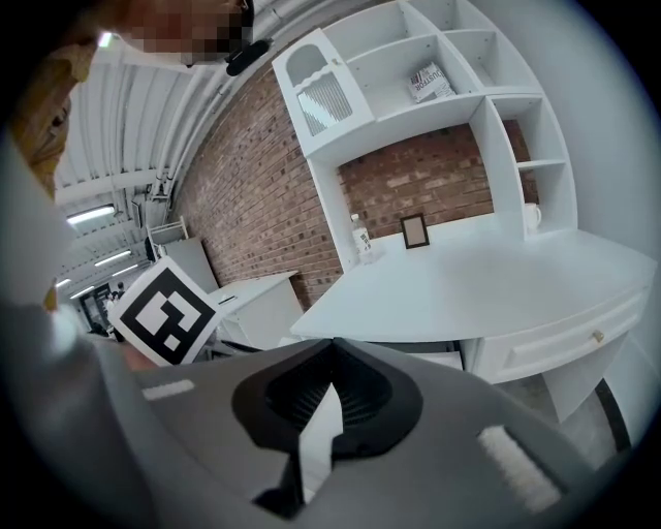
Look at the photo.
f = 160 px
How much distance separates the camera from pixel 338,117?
43.6 cm
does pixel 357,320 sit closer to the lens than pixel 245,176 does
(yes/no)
Yes
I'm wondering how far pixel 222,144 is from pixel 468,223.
201.1 cm
